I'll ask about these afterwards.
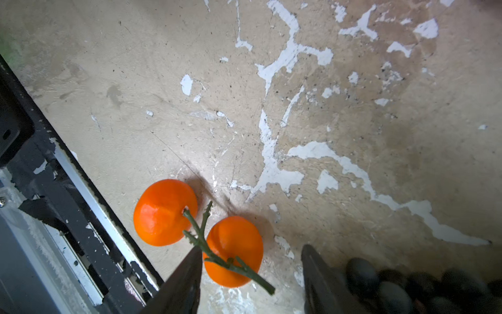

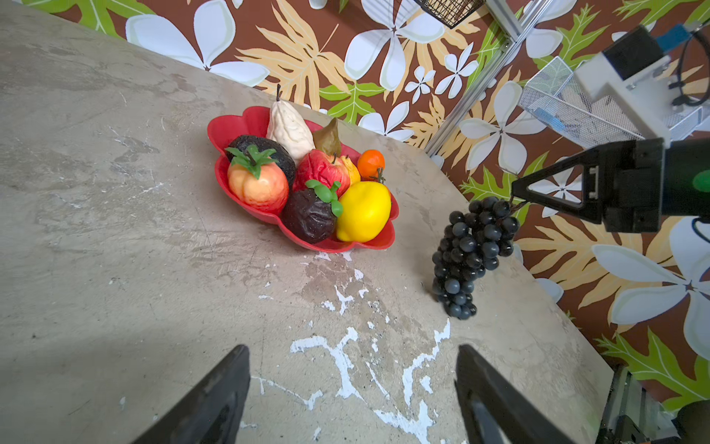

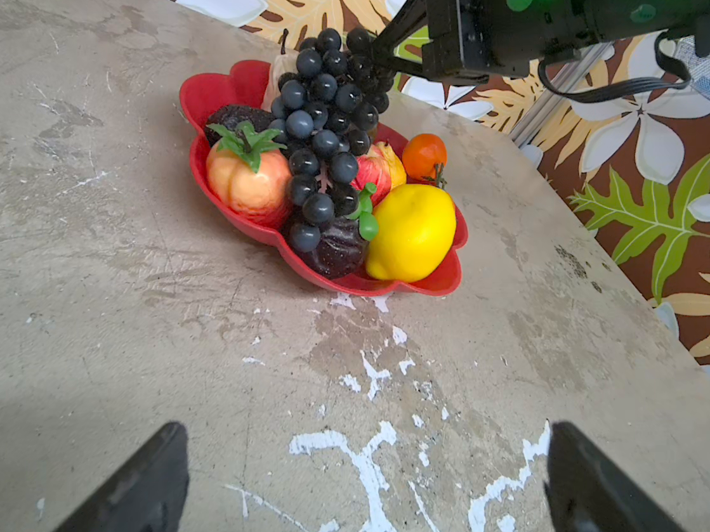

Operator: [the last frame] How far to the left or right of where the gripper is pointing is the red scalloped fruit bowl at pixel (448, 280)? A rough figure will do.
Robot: right 6 cm
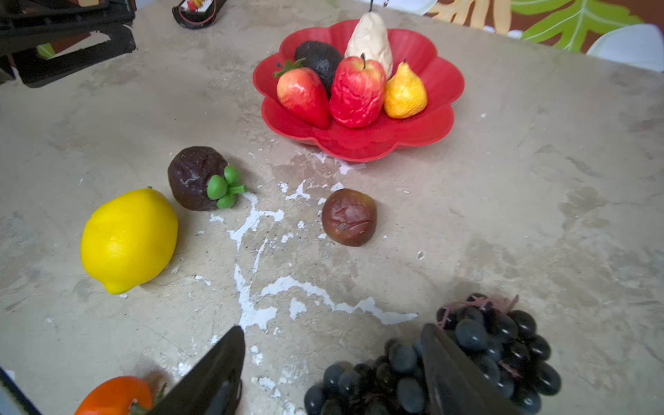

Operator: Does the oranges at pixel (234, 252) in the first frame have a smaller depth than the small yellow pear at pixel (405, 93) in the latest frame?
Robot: yes
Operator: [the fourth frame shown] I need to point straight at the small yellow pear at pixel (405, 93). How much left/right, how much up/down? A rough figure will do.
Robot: right 9 cm, up 7 cm
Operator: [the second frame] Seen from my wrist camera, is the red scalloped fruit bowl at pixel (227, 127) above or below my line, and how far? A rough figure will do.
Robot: up 5 cm
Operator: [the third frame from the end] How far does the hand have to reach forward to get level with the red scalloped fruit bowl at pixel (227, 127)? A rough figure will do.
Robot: 25 cm
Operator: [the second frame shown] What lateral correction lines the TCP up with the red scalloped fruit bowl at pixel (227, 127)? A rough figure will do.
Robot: left 14 cm
